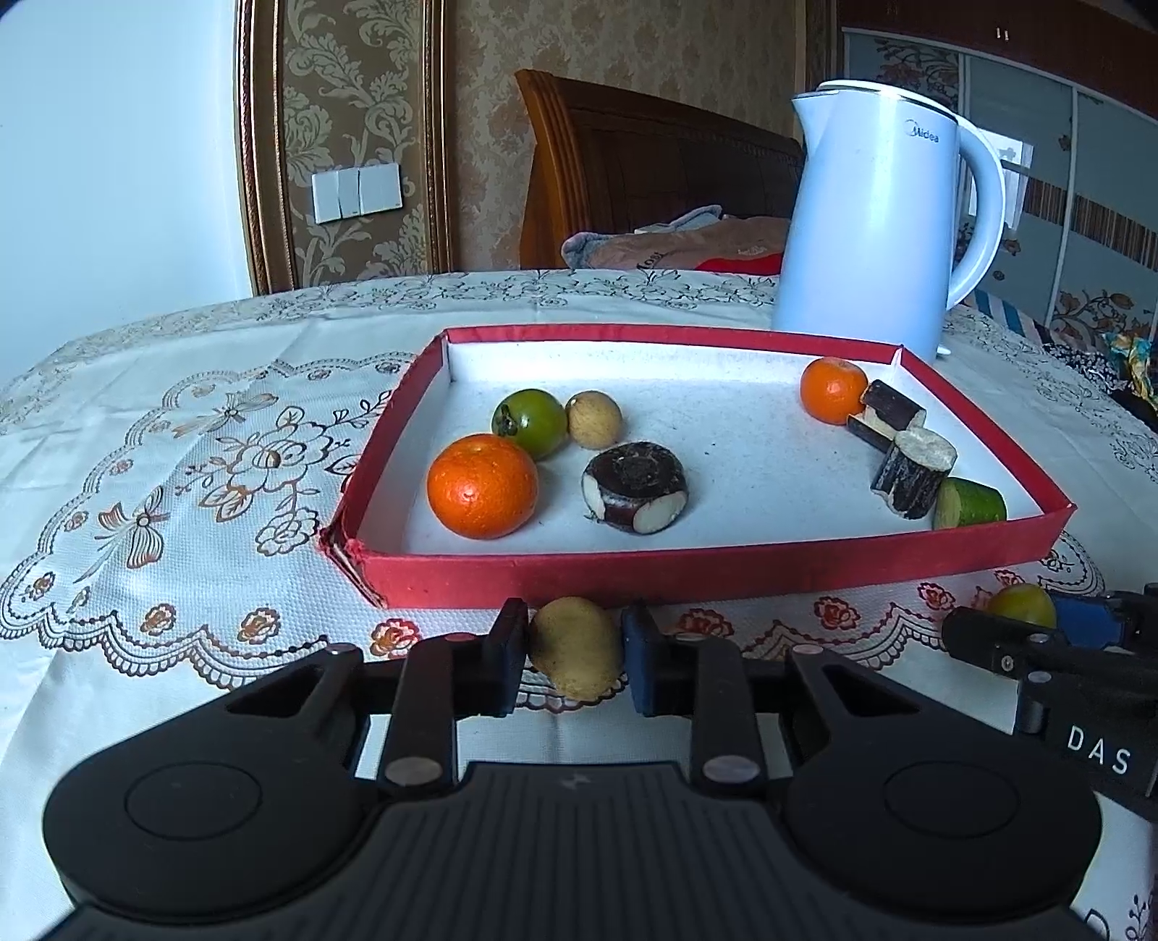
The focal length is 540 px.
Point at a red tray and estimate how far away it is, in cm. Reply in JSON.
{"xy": [710, 565], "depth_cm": 17.1}
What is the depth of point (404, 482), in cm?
23.0
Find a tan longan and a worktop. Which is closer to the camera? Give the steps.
Tan longan: pixel (576, 646), depth ≈ 13.6 cm
Worktop: pixel (182, 449), depth ≈ 26.8 cm
Compare the depths: 13.6 < 26.8
Closer: tan longan
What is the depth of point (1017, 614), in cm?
13.5
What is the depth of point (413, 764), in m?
0.06
